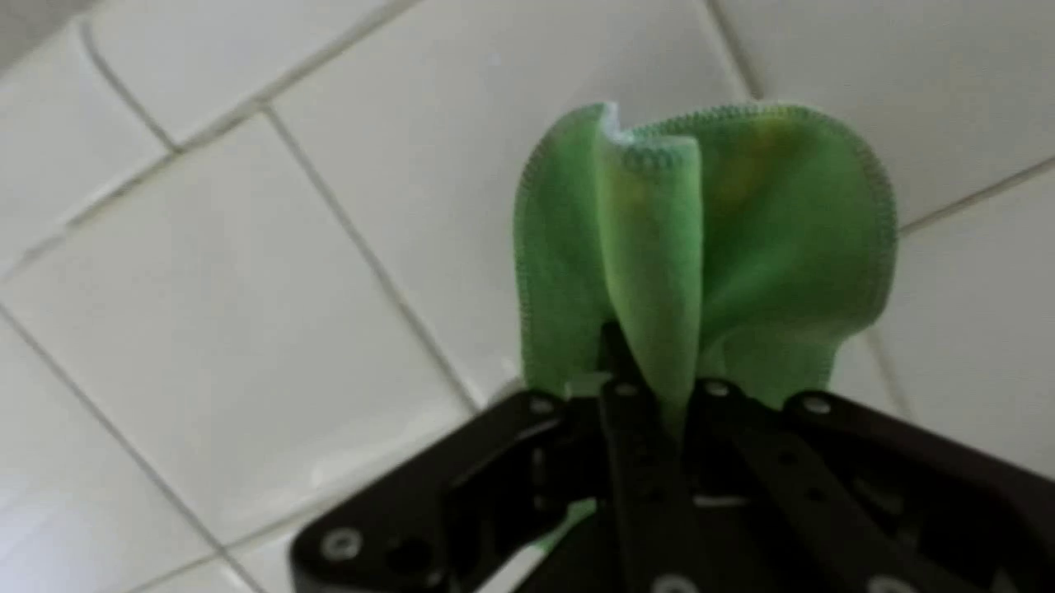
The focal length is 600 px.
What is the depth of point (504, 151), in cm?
15.8
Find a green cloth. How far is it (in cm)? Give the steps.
Position in the image: (705, 225)
Edge pixels: (516, 269), (891, 272)
Size in the image = sqrt((891 - 516)^2 + (272 - 269)^2) = 375 px
Actual size ≈ 8.9 cm
Depth = focal length * actual size / size in the image = 600 * 8.9 / 375 = 14.2 cm
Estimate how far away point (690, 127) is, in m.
0.141
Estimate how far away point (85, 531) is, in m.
0.213
